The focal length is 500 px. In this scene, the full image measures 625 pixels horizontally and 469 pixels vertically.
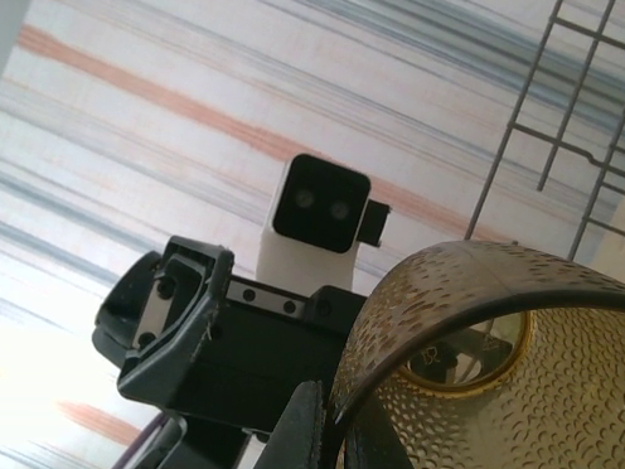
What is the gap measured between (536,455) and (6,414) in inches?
36.39

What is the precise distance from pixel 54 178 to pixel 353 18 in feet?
1.725

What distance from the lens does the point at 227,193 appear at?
0.774 m

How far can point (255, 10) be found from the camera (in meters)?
0.756

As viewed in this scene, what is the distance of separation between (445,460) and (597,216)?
2.296ft

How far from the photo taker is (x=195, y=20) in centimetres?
76.5

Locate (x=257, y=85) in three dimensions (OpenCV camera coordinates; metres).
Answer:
(-0.083, -0.228, 0.762)

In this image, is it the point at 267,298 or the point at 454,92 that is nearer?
the point at 267,298

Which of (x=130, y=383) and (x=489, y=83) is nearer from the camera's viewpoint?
(x=130, y=383)

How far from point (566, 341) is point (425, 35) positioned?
0.691 metres

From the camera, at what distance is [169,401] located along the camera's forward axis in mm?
195

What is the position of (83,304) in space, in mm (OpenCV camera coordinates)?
(-364, 111, 798)

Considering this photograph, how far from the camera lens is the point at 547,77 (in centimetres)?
70.4

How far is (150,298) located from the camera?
0.658 ft

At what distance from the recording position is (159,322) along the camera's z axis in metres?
0.200

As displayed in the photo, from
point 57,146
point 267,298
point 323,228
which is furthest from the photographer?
point 57,146

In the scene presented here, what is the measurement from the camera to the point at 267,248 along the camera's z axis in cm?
24.6

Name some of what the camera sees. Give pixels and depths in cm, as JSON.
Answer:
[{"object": "cup", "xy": [533, 407], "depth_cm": 12.2}]
